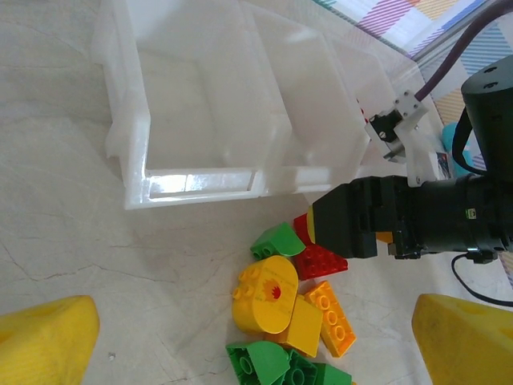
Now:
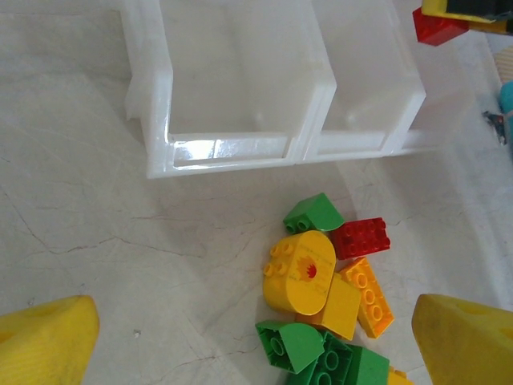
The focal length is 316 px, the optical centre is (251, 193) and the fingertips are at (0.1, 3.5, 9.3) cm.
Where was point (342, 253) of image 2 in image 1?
[304, 274]
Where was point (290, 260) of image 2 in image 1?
[256, 282]
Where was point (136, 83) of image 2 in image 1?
[117, 125]
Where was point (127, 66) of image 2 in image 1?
[108, 112]
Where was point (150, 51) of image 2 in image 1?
[129, 98]
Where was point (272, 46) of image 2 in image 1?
[237, 94]
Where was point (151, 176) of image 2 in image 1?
[128, 207]
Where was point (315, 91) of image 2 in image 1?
[273, 132]
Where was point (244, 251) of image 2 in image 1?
[214, 277]
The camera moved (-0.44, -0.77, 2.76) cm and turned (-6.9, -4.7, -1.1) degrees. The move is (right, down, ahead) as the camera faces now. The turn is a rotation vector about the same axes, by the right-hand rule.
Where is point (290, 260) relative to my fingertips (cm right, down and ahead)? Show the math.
Same point in image 1: (256, 282)
Lens distortion: small
Corrected for the turn = (256, 282) rotated by (6.9, 4.7, 1.1) degrees = (280, 243)
Parallax in y = 243 − 260 = -17 px
Pixels from centre = 243 − 193 = 50 px
Depth = (focal length × move down − pixels from centre × move ahead) / parallax = (316 × (-0.77) − 50 × 2.76) / (-17) = (-243.32 − 138) / (-17) = -381.32 / (-17) = 22.4 cm
Right of the camera = (x − centre x) × depth / focal length = (290 − 251) × 22.4 / 316 = 2.8 cm
Down from the camera = (y − centre y) × depth / focal length = (260 − 193) × 22.4 / 316 = 4.7 cm
From the fingertips = (right, down, depth) − fingertips = (2.8, 4.7, 22.4) − (0.1, 3.5, 9.3) = (2.7, 1.2, 13.1) cm
Would the fingertips close on that exact spot? no
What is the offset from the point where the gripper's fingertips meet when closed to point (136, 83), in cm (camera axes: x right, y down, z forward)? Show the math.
Same point in image 1: (117, 125)
Lens distortion: small
Corrected for the turn = (117, 125) rotated by (6.9, 4.7, 1.1) degrees = (144, 84)
Parallax in x = 144 − 136 = 8 px, too small to triangulate
Depth ≈ 19.8 cm
Right of the camera = (x − centre x) × depth / focal length = (136 − 251) × 19.8 / 316 = -7.2 cm
Down from the camera = (y − centre y) × depth / focal length = (83 − 193) × 19.8 / 316 = -6.9 cm
From the fingertips = (right, down, depth) − fingertips = (-7.2, -6.9, 19.8) − (0.1, 3.5, 9.3) = (-7.3, -10.4, 10.5) cm
Would the fingertips close on that exact spot? no
